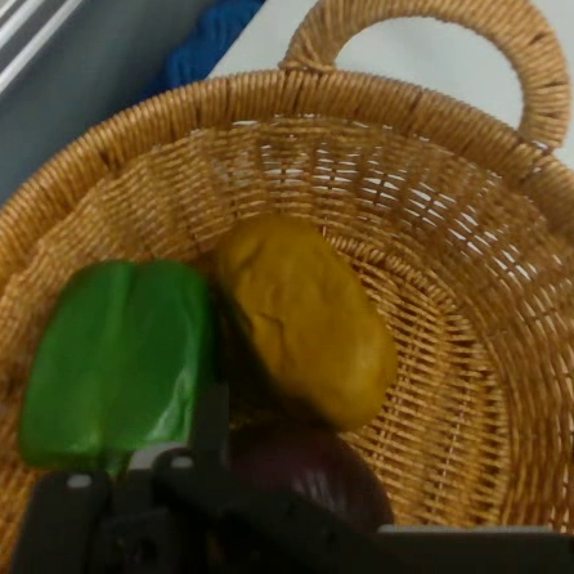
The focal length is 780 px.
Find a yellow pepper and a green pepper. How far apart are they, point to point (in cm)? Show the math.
Yellow pepper: pixel (303, 315), depth ≈ 28.8 cm
Green pepper: pixel (124, 361), depth ≈ 27.1 cm
Offset in the image plane ≈ 6.5 cm
Depth offset = 28.8 − 27.1 = 1.7 cm
Total distance = √(offset in the image plane² + depth offset²) = √(6.5² + 1.7²) = 6.7 cm
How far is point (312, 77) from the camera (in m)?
0.306
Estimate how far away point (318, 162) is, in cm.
34.4
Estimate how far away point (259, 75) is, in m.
0.305
